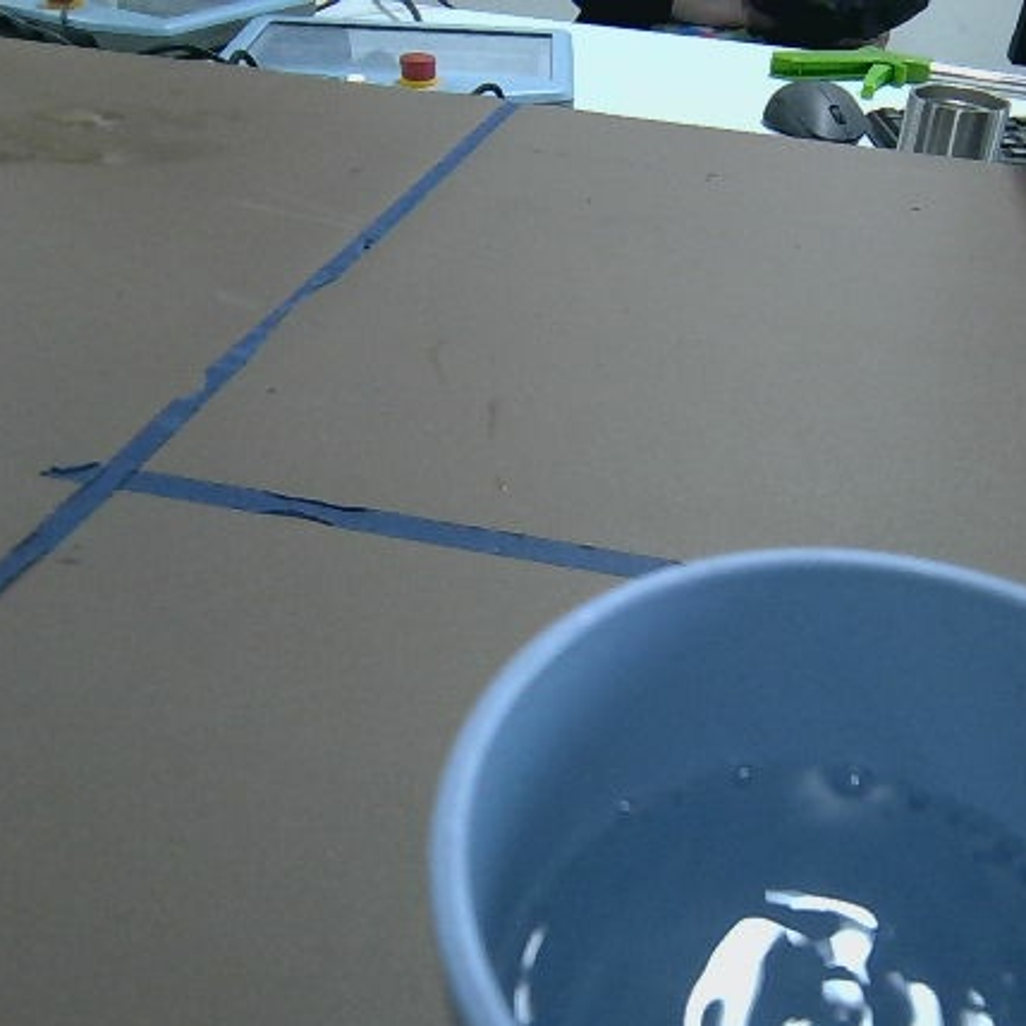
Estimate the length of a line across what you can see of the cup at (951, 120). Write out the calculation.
Real size ≈ 5.5 cm
Edges: (905, 114), (1002, 127)
Size in pixels = √((1002 - 905)² + (127 - 114)²) = 98 px
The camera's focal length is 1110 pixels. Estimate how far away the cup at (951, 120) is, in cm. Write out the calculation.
Distance from the camera = focal length × real size / size in pixels = 1110 × 5.5 / 98 = 62.3 cm
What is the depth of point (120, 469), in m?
0.31
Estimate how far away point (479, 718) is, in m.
0.14
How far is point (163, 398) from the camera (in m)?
0.35
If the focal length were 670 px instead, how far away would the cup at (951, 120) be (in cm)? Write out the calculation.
Distance from the camera = focal length × real size / size in pixels = 670 × 5.5 / 98 = 37.6 cm
